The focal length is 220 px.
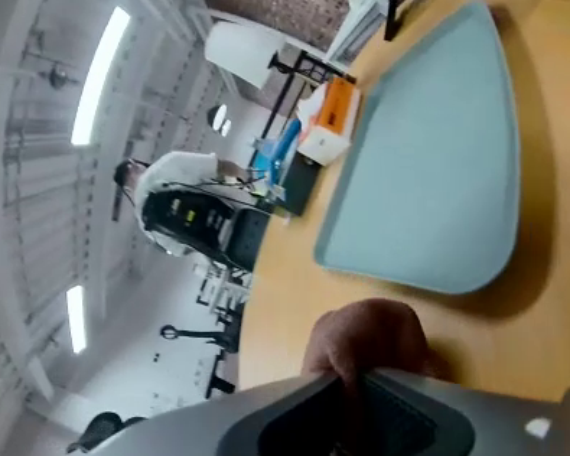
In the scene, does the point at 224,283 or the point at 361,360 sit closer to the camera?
the point at 361,360

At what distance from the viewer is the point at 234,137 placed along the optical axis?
4438mm

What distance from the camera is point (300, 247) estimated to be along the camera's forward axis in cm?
40.6

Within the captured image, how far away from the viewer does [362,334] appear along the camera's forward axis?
0.102 metres

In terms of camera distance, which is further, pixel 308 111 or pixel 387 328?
pixel 308 111

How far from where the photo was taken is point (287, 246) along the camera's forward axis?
491 millimetres

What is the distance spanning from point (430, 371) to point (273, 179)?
0.452m

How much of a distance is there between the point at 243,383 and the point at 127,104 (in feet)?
10.898

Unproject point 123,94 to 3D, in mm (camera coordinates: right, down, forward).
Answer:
(-1975, -1785, 2196)

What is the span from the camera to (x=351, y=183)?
0.317m

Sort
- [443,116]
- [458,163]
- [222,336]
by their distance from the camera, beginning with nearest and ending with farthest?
[458,163]
[443,116]
[222,336]

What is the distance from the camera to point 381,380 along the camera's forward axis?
0.076 m

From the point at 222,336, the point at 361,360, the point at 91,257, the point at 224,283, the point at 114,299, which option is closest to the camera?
the point at 361,360

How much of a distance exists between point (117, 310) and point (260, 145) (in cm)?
496.0

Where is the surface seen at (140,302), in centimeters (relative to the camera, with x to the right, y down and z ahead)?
(-298.0, 145.8, 374.5)

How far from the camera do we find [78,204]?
2237mm

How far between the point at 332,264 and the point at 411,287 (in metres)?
0.127

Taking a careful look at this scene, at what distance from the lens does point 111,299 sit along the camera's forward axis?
370.6 cm

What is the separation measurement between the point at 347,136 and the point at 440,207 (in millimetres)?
263

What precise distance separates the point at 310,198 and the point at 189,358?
428.2 centimetres

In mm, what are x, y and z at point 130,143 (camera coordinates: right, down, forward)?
(-2282, -1363, 2811)

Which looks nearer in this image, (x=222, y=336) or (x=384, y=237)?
(x=384, y=237)

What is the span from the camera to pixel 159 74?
2.641 meters
